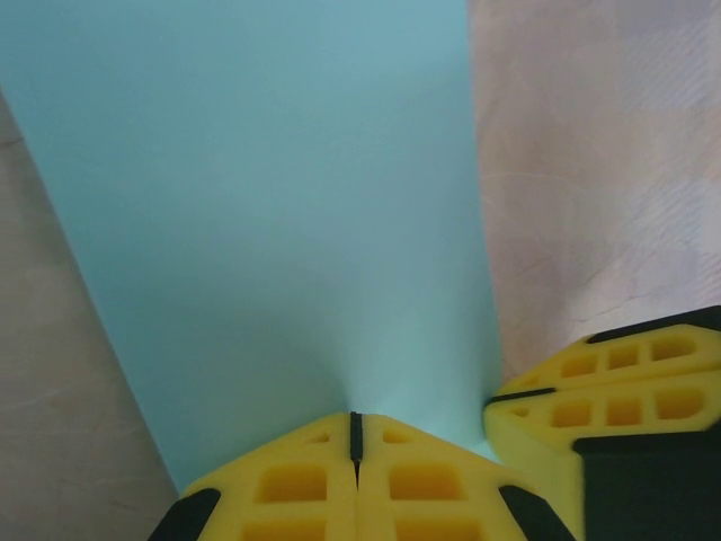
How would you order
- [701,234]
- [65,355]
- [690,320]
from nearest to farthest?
1. [65,355]
2. [690,320]
3. [701,234]

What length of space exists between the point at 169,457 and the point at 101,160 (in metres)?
0.049

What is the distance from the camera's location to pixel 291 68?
0.079 metres

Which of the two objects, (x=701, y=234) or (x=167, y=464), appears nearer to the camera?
(x=167, y=464)

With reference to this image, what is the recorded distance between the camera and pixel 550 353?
0.160 metres

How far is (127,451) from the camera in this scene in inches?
2.74

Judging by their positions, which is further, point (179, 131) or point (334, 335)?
point (334, 335)

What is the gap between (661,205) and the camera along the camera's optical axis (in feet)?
0.718

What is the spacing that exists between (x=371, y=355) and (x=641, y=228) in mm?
170

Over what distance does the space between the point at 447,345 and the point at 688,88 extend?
0.683ft

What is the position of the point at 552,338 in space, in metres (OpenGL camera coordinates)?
(0.072, -0.024, -0.159)

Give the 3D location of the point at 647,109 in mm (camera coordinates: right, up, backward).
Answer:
(127, 70, -190)

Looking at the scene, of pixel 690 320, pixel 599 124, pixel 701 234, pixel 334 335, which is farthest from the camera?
pixel 701 234

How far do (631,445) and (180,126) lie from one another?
0.348ft

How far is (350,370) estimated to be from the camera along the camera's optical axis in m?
0.098

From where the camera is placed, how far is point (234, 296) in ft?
0.255

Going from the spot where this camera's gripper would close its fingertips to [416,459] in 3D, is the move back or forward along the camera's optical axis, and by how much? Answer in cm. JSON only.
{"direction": "back", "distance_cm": 2.2}

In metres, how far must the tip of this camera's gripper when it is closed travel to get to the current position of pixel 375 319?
0.026

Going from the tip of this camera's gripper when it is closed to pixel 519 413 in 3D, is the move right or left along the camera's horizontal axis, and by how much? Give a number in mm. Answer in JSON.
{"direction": "right", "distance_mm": 46}

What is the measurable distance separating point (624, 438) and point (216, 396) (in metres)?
0.085

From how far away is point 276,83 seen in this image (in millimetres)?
77

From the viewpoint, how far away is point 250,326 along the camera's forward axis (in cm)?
8.1

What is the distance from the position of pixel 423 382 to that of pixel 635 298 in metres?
0.153

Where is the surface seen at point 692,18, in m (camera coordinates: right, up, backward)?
(0.162, 0.121, -0.210)

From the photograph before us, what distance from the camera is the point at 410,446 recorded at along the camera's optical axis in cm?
7.4

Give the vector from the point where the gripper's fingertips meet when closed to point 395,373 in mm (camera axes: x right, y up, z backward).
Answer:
(9, 10, -15)
